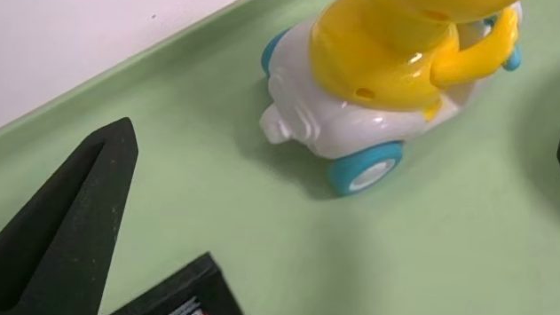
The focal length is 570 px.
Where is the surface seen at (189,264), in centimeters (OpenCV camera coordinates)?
(-2.8, 3.3, 17.7)

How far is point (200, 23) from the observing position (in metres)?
0.213

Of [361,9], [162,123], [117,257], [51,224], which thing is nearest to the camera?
[51,224]

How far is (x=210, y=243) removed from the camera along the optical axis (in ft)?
0.603

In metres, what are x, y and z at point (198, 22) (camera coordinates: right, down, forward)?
(-0.030, -0.050, 0.213)

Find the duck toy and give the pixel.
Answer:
(418, 27)

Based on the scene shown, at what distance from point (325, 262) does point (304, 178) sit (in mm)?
30

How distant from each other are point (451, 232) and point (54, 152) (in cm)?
13.6

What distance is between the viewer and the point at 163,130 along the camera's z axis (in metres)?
0.201

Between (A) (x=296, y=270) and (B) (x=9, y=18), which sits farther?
(B) (x=9, y=18)

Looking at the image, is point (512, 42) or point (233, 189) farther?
point (233, 189)

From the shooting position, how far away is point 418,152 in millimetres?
203

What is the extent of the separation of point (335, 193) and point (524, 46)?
104mm

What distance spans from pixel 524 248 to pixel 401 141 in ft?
0.183

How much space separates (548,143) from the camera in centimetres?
20.7

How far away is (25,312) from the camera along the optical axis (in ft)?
0.245

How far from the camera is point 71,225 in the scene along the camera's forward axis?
0.089m

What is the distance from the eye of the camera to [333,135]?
17.0cm
